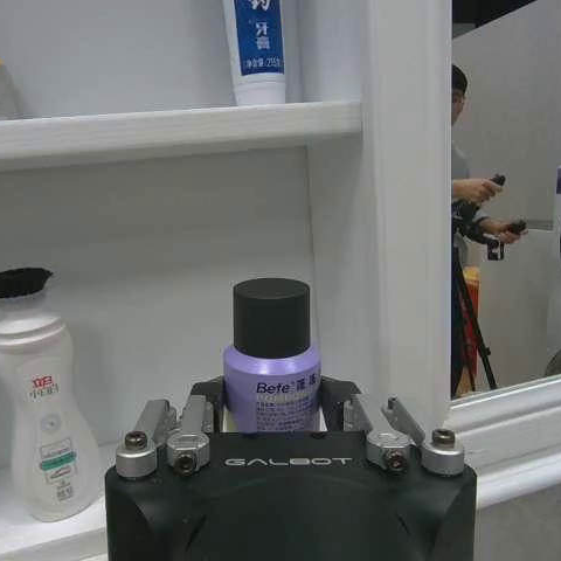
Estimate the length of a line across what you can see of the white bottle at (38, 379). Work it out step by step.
Real span ≈ 14.6 cm
Edge pixels: (17, 269), (66, 517)
Apparent span = √((66 − 17)² + (517 − 269)²) = 253 px
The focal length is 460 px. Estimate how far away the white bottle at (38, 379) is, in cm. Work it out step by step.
Distance = focal length × real span / apparent span = 460 × 14.6 / 253 = 26.5 cm
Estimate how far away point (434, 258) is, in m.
0.259
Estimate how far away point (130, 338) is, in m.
0.335
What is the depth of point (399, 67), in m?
0.232
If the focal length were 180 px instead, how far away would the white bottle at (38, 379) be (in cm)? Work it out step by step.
Distance = focal length × real span / apparent span = 180 × 14.6 / 253 = 10.4 cm
